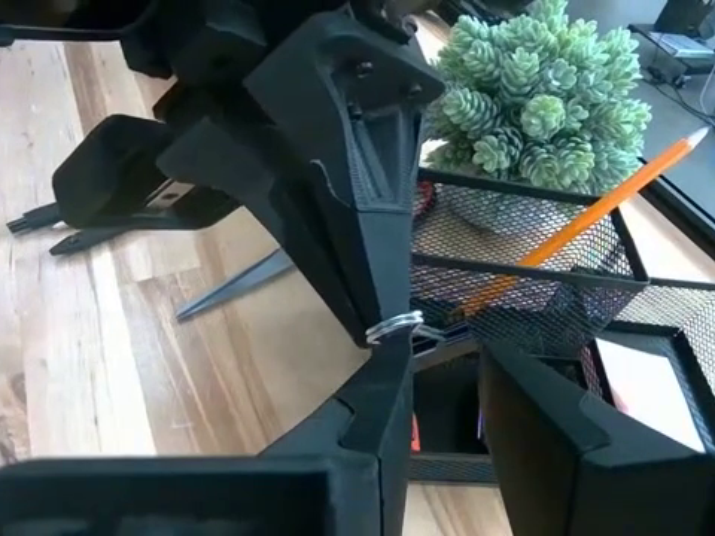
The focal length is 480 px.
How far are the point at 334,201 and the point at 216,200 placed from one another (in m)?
0.079

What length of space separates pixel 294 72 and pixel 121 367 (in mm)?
174

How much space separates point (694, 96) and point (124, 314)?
337.4 cm

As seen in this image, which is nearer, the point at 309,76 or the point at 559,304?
the point at 309,76

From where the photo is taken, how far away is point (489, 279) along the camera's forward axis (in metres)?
0.203

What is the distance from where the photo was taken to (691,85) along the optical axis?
2733mm

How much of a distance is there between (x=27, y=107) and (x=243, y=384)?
27.2cm

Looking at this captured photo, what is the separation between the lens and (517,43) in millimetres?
256

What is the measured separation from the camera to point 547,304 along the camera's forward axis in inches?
8.25

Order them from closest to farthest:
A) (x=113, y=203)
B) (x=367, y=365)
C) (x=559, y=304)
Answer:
1. (x=367, y=365)
2. (x=113, y=203)
3. (x=559, y=304)

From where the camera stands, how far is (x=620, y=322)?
0.285 metres

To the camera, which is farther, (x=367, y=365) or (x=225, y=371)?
(x=225, y=371)

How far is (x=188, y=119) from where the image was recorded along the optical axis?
15.4 cm

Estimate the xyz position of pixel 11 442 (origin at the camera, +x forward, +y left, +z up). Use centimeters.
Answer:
(21.4, 14.2, -7.2)

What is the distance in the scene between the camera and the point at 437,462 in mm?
204

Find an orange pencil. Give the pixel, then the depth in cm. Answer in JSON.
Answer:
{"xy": [620, 188], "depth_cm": 19.8}

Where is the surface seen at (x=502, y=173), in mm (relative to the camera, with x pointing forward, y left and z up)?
(252, -78, 50)

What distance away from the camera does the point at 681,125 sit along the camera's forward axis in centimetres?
243.8
